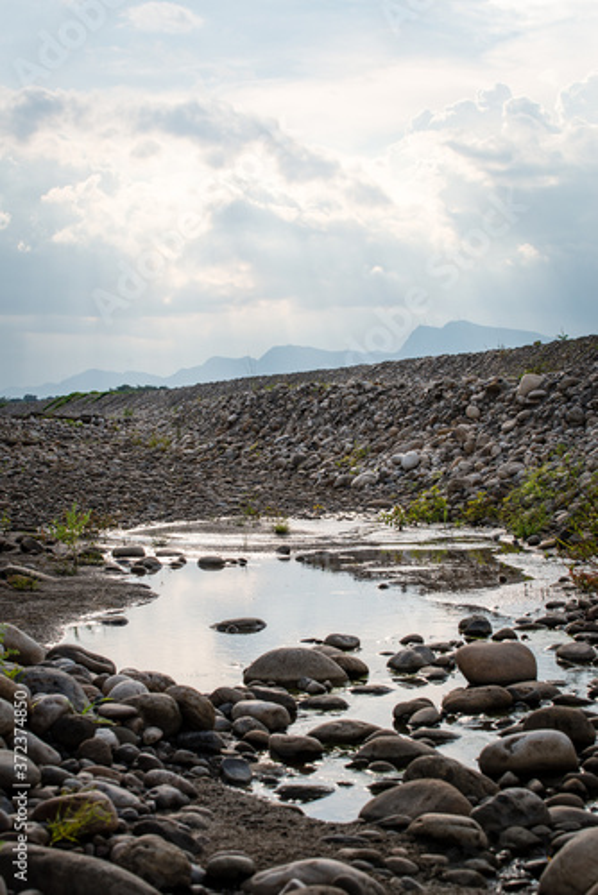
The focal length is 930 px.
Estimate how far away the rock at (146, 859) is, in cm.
326.4
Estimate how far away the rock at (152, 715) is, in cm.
488.3
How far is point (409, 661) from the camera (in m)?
6.266
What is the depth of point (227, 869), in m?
3.312
